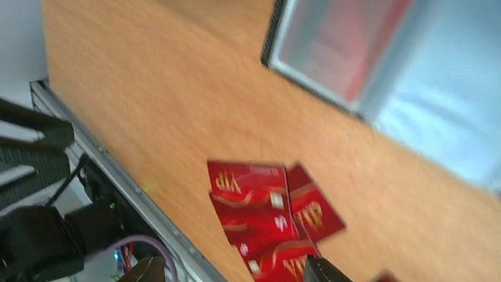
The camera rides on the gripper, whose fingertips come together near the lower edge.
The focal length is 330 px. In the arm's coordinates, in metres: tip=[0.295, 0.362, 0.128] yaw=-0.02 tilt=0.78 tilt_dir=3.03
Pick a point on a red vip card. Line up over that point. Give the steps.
Red vip card: pixel (313, 213)
Where the gripper would land: (393, 162)
Gap right in the image ≈ -0.045 m
Gap up in the image ≈ -0.050 m
Image right, in the arm's axes = (cos(yaw), sin(yaw)) = (cos(-0.02), sin(-0.02)) = (1.000, -0.020)
Image up, in the arm's axes = (-sin(yaw), cos(yaw)) = (0.020, 1.000)
Move = gap right · image right + gap up · image up = -0.045 · (1.000, -0.020) + (-0.050) · (0.020, 1.000) = (-0.046, -0.049) m
Target = tip + move = (0.295, 0.362) + (-0.046, -0.049) = (0.249, 0.313) m
Distance to move = √((-0.046)² + (-0.049)²) = 0.067 m
Lined up already (within 0.02 m)? 0.067 ≥ 0.02, so no
